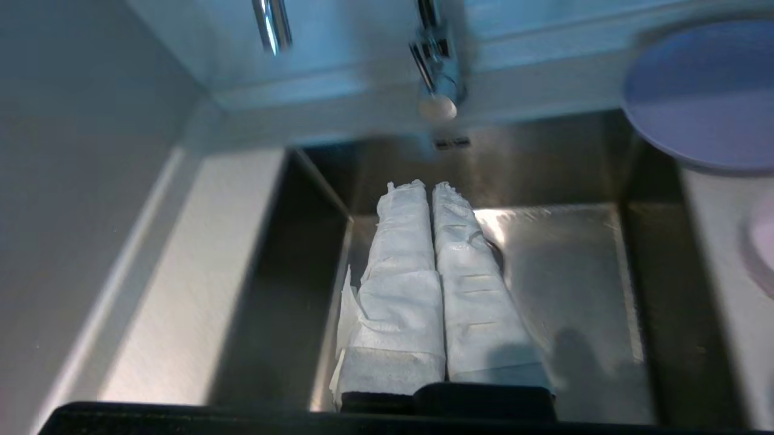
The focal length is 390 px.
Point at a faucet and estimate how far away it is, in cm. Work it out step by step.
Location: (433, 52)
Edge pixels: (416, 63), (456, 56)
Size in pixels = sqrt((456 - 416)^2 + (63 - 56)^2) = 41 px
Actual size: about 5.1 cm
Distance from the camera = focal length * actual size / size in pixels = 390 * 5.1 / 41 = 48.5 cm
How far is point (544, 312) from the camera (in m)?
0.579
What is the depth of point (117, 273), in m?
0.524
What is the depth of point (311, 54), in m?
0.586
